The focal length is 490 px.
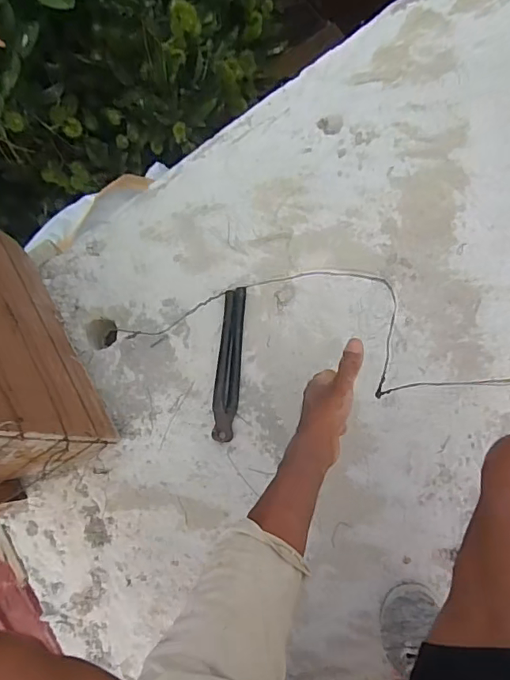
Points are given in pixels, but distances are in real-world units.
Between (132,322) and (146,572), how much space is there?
422 millimetres

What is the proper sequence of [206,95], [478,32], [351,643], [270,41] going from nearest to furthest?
[351,643]
[478,32]
[206,95]
[270,41]

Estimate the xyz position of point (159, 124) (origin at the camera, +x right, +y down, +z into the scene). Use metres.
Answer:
(-0.271, -0.592, 1.517)

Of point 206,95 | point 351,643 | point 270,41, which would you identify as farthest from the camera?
point 270,41

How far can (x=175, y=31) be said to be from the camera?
1395mm

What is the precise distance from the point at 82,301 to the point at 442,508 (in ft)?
2.263

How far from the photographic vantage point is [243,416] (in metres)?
0.786

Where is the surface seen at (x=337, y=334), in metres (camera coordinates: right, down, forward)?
(0.134, -0.002, 0.801)

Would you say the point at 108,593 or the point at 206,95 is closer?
the point at 108,593

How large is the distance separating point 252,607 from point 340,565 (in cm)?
40.3

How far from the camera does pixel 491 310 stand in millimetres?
776

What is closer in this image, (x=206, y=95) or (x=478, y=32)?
(x=478, y=32)

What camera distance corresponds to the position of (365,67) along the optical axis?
888mm

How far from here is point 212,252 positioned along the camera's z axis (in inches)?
33.96

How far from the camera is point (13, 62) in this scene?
122.8cm

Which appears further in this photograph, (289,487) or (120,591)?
(120,591)

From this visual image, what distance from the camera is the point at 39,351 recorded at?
2.260 feet

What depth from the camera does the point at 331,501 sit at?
29.04 inches

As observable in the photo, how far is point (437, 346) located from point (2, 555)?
812 millimetres

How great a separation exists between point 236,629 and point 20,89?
154.6 cm

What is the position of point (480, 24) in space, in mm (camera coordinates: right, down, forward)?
(366, -498, 889)

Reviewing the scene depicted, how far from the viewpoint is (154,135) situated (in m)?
1.552

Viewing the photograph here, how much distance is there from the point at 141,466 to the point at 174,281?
1.054ft
